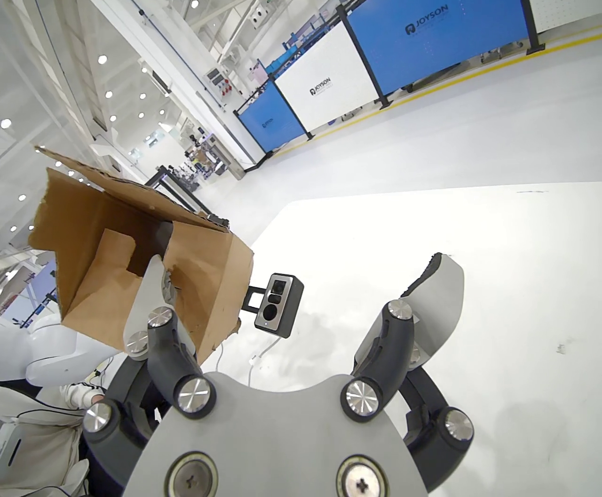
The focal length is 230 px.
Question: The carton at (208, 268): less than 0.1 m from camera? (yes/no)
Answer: No.

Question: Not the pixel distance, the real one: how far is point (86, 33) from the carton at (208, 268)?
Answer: 5.04 m.

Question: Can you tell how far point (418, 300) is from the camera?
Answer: 0.08 m.

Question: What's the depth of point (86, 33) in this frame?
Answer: 2.93 m.

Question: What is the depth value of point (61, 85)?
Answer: 3.32 m.

